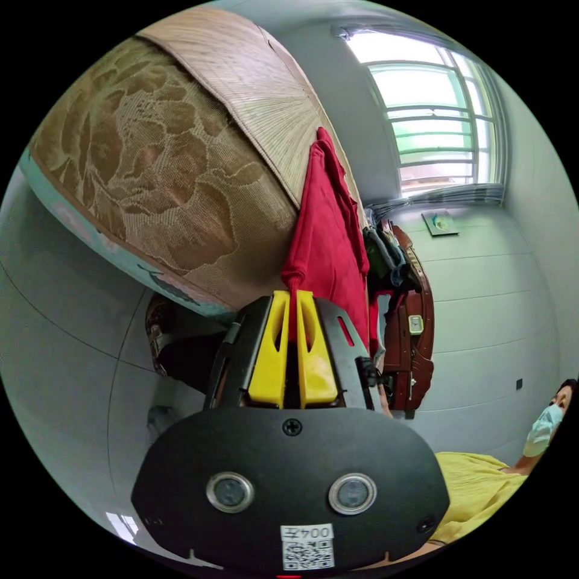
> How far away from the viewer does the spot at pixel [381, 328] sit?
135.1 centimeters
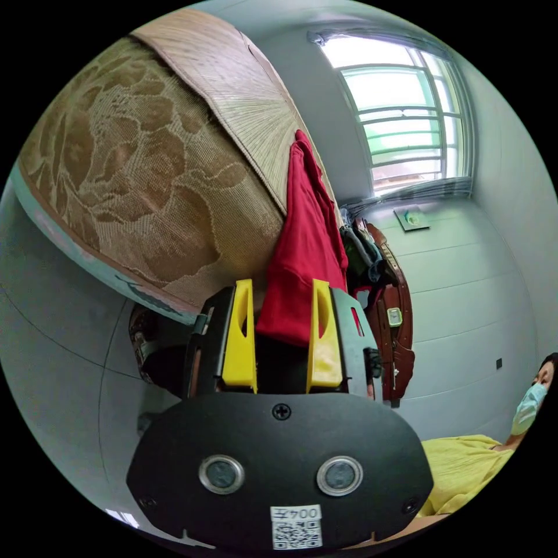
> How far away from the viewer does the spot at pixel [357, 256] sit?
116.7 centimeters
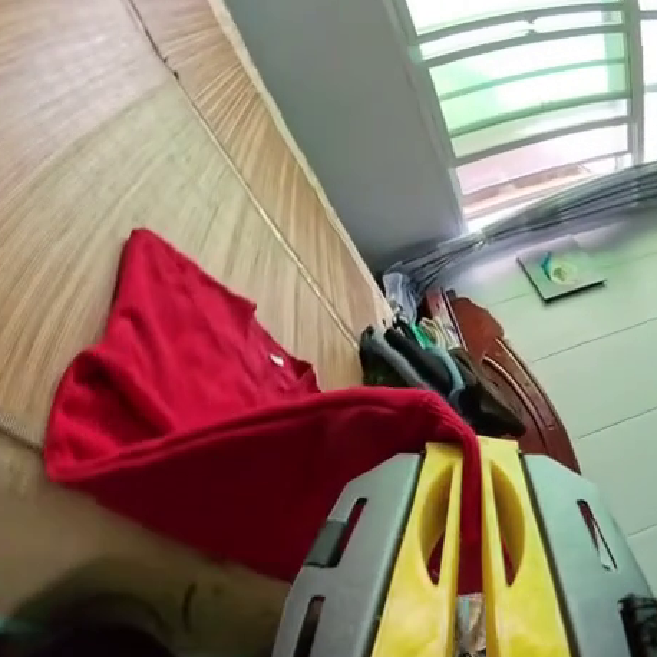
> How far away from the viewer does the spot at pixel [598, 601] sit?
5.1 centimeters
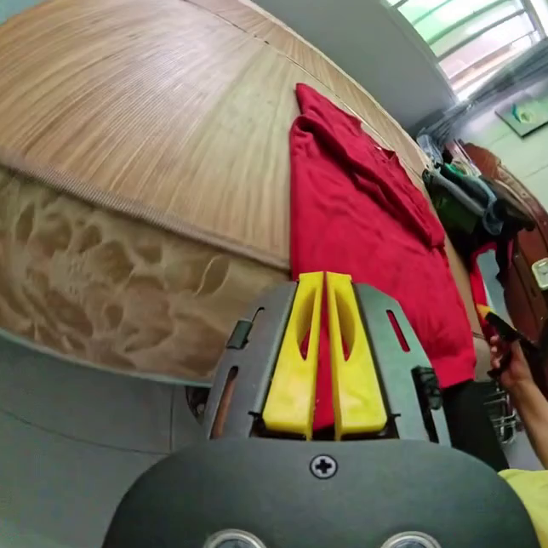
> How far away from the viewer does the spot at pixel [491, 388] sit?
85.1 centimeters
